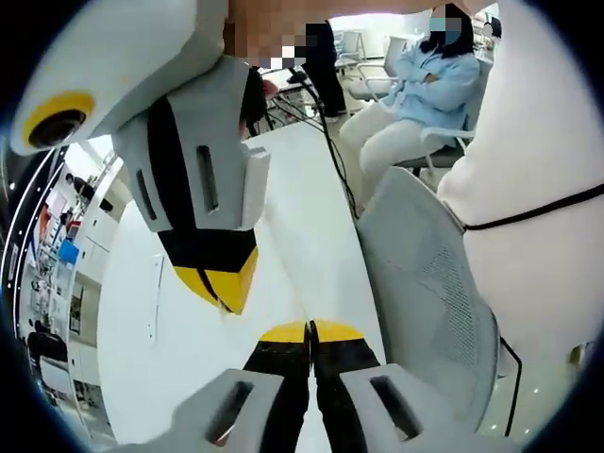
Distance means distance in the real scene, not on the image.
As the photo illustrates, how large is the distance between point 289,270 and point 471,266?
0.322 meters

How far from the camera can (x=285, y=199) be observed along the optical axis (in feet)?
1.633

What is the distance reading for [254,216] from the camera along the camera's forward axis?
76mm

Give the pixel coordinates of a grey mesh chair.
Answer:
(429, 283)

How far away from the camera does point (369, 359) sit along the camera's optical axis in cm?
6.1

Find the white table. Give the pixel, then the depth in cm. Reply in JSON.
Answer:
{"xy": [189, 359], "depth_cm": 33.0}

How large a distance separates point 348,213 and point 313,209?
0.082 meters

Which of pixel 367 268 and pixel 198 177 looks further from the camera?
pixel 367 268

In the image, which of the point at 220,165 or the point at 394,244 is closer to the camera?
the point at 220,165

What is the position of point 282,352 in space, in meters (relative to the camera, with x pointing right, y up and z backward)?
(-0.010, -0.051, -0.070)

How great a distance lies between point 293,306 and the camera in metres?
0.355

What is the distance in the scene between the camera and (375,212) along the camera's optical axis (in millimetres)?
353

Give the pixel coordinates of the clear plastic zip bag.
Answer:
(284, 269)

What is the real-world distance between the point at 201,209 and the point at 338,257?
338mm

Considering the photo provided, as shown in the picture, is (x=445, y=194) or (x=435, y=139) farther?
(x=435, y=139)

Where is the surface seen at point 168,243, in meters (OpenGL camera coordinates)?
(-0.072, -0.009, -0.085)

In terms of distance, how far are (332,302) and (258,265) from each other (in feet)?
0.586

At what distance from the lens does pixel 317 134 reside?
61.8 centimetres

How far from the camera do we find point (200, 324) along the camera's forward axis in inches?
14.72

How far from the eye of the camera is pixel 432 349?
0.213m
